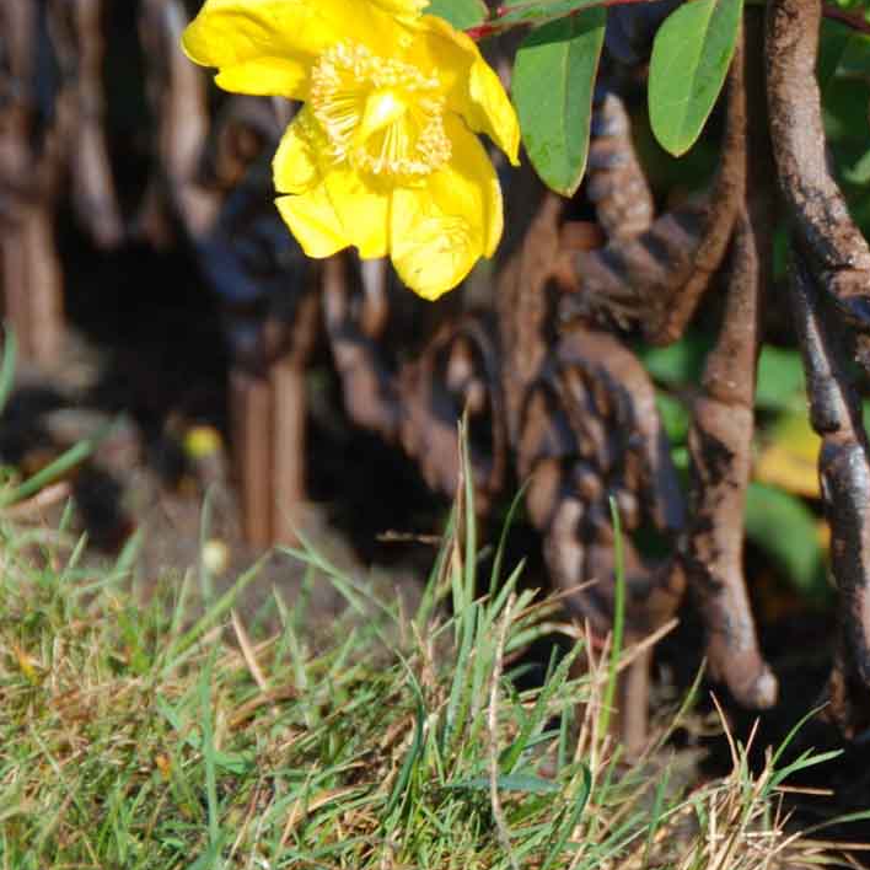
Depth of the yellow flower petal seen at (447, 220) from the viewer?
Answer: 479 mm
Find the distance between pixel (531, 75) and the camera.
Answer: 472 mm
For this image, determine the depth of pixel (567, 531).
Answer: 548 mm
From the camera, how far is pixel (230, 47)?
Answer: 472 mm
